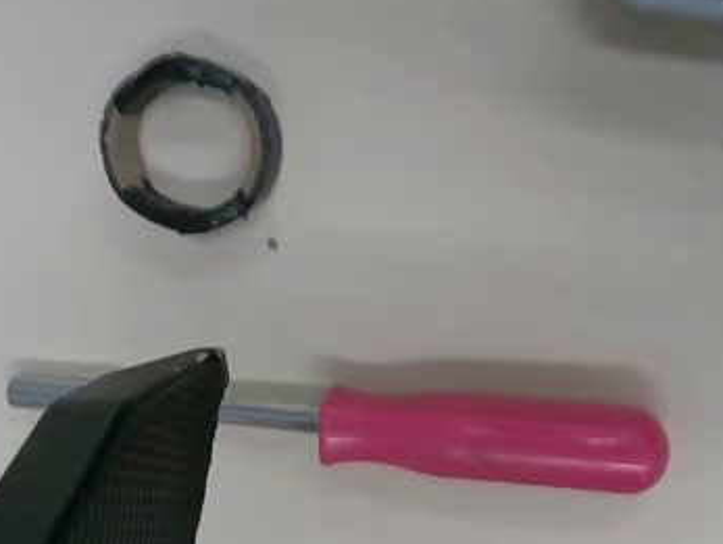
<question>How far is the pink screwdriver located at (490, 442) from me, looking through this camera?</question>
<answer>It's roughly 8 inches from the lens.</answer>
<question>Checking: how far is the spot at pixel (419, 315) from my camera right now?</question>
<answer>It's 9 inches away.</answer>
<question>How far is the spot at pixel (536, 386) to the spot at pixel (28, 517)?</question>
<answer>Estimated: 7 inches.</answer>
